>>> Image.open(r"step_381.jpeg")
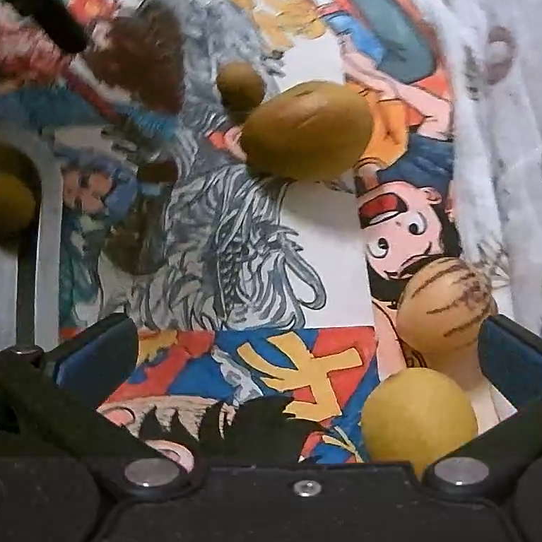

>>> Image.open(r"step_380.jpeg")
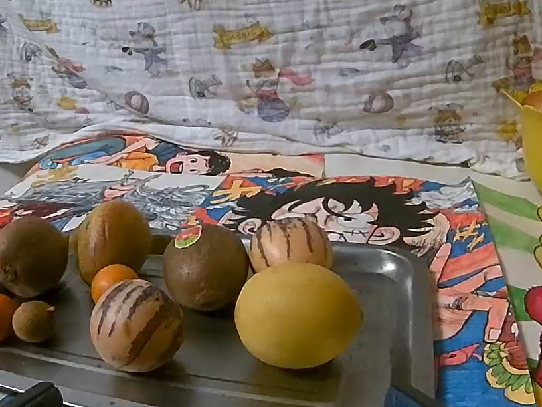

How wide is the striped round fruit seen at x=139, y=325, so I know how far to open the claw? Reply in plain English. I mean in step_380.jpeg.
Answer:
Something like 4.8 cm.
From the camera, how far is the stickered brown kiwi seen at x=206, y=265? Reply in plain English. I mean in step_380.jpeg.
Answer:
That's 30.5 cm.
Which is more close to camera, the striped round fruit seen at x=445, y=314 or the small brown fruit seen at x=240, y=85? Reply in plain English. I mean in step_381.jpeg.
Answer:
That would be the striped round fruit.
